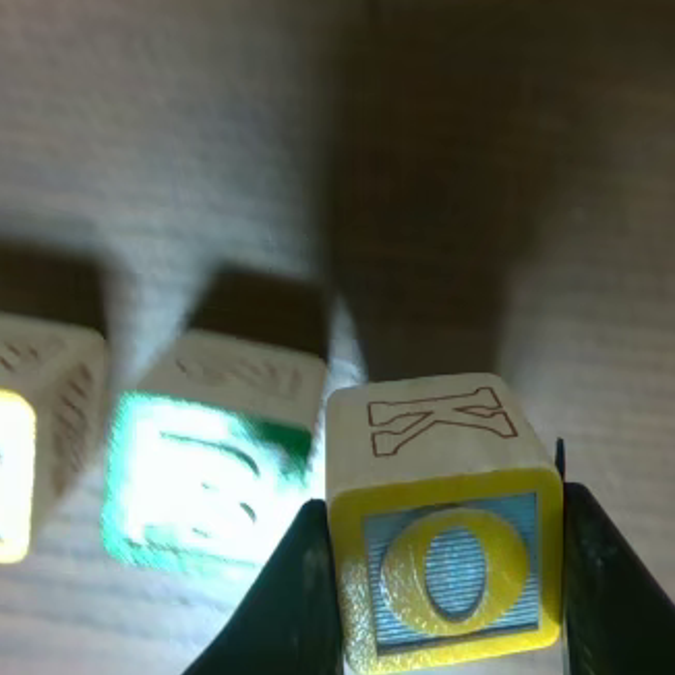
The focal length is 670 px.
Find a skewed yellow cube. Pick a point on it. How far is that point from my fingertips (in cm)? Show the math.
Where the fingertips would meet: pixel (426, 558), depth ≈ 9.5 cm
Skewed yellow cube: pixel (442, 479), depth ≈ 8.5 cm
Forward = object depth − fingertip depth = 8.5 − 9.5 = -1.0 cm
Right of the fingertips ≈ 0.2 cm
Down from the fingertips ≈ -1.4 cm
Straight-line distance = √(forward² + right² + down²) = √((-1.0)² + 0.2² + (-1.4)²) = 1.7 cm
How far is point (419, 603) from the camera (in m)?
0.089
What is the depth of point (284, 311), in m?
0.129
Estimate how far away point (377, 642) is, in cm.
9.0
